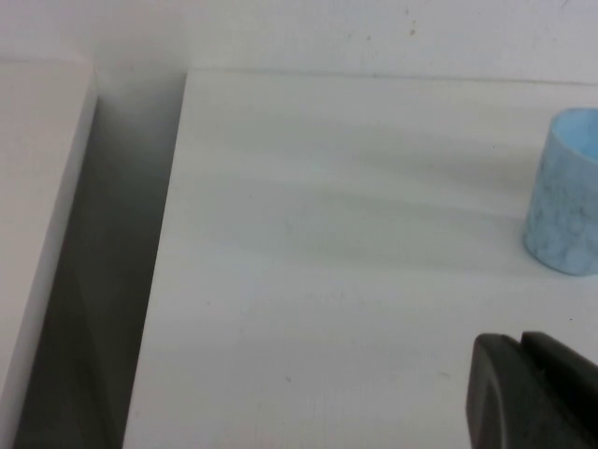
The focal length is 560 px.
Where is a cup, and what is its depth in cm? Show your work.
Pixel: (562, 226)
Edges: (561, 112), (561, 270)
Apparent size = 270 - 112 = 158 px
Physical size ≈ 10.2 cm
Distance from the camera = focal length * physical size / apparent size = 560 * 10.2 / 158 = 36.2 cm
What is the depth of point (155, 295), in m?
0.342
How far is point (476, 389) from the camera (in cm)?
11.0
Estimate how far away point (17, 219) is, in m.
0.393
